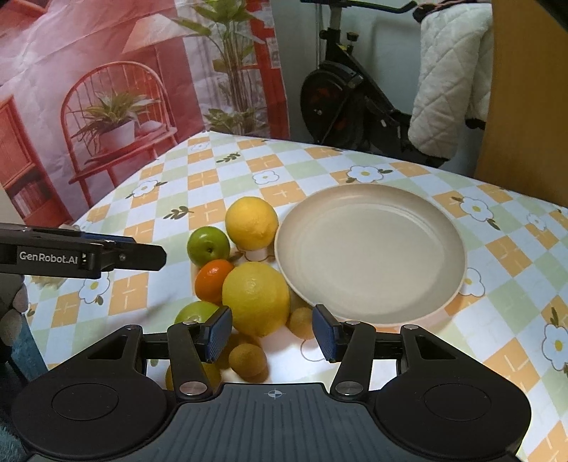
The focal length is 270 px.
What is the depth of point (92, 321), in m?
0.250
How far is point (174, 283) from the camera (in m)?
0.277
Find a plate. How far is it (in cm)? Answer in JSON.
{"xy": [373, 210], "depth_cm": 30.1}
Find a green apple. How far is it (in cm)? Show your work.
Position in the image: (208, 246)
Opposite edges: (187, 252), (228, 238)
Size in pixels = √((228 − 187)² + (252 − 238)²) = 43 px
Actual size ≈ 4.4 cm
Distance = focal length × actual size / size in pixels = 270 × 4.4 / 43 = 27.6 cm
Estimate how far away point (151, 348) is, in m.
0.082
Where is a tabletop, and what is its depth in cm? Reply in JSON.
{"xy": [497, 256], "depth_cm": 22.6}
